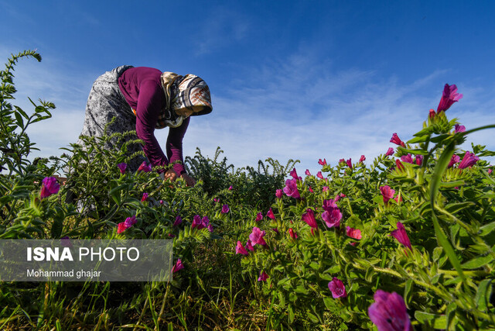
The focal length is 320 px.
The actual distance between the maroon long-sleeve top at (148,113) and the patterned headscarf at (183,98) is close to 0.26 m.
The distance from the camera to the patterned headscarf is 1.87 m.
